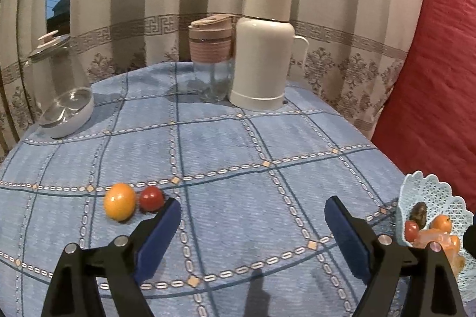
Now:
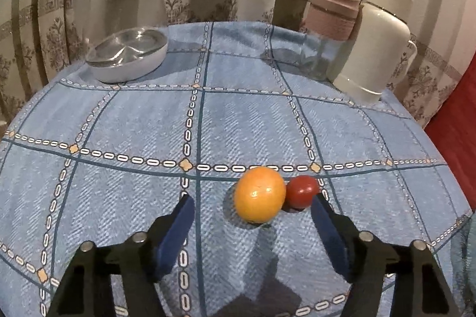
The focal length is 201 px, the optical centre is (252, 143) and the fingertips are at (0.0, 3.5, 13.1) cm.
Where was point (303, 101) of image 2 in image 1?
[184, 126]
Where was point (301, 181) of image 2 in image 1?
[147, 191]
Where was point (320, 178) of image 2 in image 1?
[177, 188]
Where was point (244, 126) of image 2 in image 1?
[127, 157]
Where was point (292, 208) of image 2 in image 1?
[147, 211]
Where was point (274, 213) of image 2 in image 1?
[129, 214]
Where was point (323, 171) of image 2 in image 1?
[182, 181]
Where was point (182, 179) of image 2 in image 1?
[87, 197]
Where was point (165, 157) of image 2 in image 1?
[80, 185]
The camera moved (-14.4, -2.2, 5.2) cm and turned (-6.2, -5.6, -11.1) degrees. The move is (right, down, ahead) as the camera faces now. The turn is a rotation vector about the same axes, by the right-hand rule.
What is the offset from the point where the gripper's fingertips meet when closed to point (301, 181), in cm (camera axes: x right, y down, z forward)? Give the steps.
Same point in image 1: (147, 191)
Lens distortion: too large to triangulate
Estimated depth ~ 15.7 cm
Right of the camera = (x - centre x) * depth / focal length = (301 - 252) * 15.7 / 201 = 3.8 cm
Down from the camera = (y - centre y) * depth / focal length = (181 - 143) * 15.7 / 201 = 3.0 cm
From the fingertips = (right, down, depth) - fingertips = (3.8, 3.0, 15.7) - (0.0, 3.5, 13.1) = (3.8, -0.5, 2.6) cm
Between the fingers? no
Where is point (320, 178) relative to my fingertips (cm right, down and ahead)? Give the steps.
Same point in image 1: (177, 188)
Lens distortion: too large to triangulate
Estimated depth ~ 19.0 cm
Right of the camera ~ 6.8 cm
Down from the camera ~ 3.5 cm
From the fingertips = (right, down, depth) - fingertips = (6.8, 3.5, 19.0) - (0.0, 3.5, 13.1) = (6.8, 0.0, 5.9) cm
Between the fingers? no
